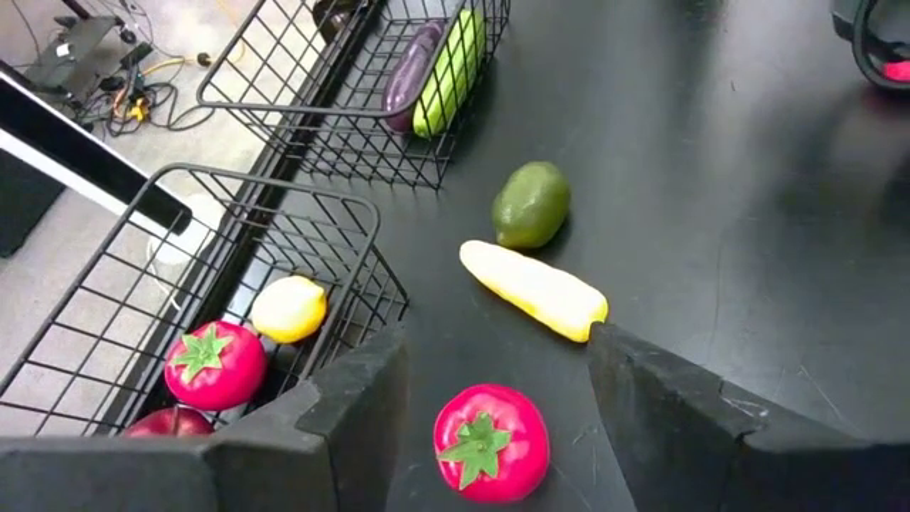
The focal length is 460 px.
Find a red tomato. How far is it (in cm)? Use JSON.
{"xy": [489, 441], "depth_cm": 25.7}
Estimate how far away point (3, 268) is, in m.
2.052
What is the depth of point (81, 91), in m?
2.567
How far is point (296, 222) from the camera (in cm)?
46.5
